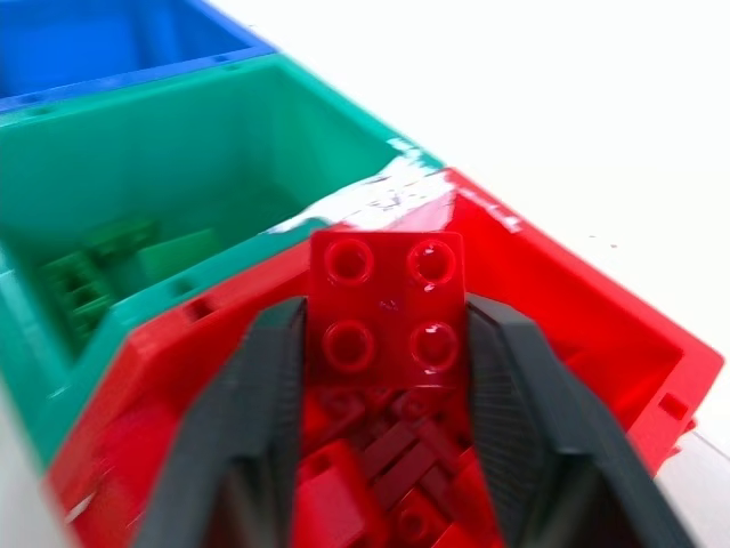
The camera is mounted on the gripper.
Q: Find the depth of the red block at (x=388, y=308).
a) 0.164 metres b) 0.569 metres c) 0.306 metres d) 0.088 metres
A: d)
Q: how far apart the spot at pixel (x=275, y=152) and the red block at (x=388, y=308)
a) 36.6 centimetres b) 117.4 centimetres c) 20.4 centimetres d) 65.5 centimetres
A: c)
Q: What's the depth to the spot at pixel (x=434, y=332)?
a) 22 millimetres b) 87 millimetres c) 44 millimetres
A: b)
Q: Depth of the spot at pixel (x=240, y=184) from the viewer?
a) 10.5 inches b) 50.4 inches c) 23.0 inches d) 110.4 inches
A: a)
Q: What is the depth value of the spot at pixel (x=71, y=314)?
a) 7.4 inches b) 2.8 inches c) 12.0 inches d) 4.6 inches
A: a)
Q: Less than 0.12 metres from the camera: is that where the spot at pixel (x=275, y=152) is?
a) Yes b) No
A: b)
